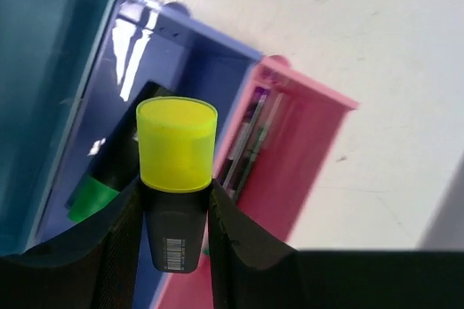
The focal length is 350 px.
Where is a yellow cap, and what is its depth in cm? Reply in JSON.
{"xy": [175, 125], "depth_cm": 10.9}
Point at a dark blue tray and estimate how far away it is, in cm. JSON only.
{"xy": [153, 43], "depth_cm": 22.3}
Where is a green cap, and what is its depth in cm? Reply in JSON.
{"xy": [94, 196], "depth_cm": 22.5}
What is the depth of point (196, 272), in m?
0.282
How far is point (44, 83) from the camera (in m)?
0.208
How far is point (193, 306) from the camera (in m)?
0.234
